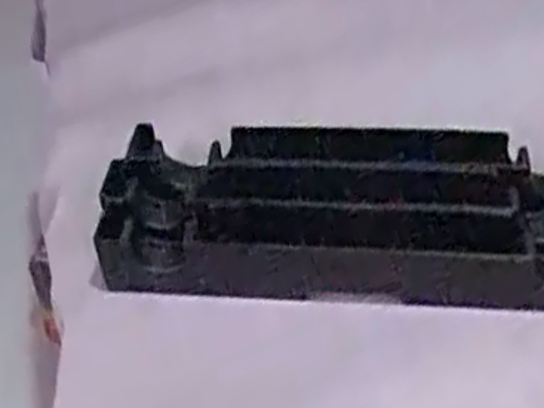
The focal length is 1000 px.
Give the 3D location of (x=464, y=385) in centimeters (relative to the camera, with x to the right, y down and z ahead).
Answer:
(6.7, 6.3, 35.6)

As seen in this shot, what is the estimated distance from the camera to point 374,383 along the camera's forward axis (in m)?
0.359

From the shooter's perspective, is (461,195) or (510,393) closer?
(510,393)

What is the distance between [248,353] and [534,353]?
10.3cm

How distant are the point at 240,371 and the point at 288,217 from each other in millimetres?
65

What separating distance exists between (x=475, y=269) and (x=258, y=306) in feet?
0.271

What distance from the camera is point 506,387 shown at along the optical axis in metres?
0.354

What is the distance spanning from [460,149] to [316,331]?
0.096m

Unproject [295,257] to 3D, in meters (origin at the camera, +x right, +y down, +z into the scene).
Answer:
(0.009, 0.021, 0.388)

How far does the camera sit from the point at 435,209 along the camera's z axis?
38.6cm

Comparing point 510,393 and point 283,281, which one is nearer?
point 510,393

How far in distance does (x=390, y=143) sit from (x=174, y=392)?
134 millimetres

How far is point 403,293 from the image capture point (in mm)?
383

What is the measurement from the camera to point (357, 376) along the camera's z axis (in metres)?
0.361

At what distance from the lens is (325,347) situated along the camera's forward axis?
370 millimetres

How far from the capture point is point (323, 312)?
1.259ft

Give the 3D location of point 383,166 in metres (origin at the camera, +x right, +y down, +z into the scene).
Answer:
(0.044, -0.015, 0.398)

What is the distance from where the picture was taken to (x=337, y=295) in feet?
1.268

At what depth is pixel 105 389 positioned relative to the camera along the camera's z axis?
0.361 metres

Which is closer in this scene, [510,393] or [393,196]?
[510,393]

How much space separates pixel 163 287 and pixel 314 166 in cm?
7.7
